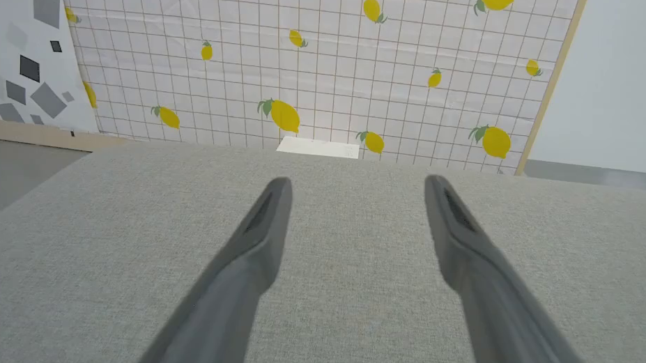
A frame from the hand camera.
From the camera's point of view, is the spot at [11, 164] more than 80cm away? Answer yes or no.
yes
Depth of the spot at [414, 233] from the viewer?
32.1cm.
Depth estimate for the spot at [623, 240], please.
32.4cm from the camera.
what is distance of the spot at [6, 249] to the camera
I'd say 30.0cm.
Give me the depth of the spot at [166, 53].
Looks like 92.1cm.
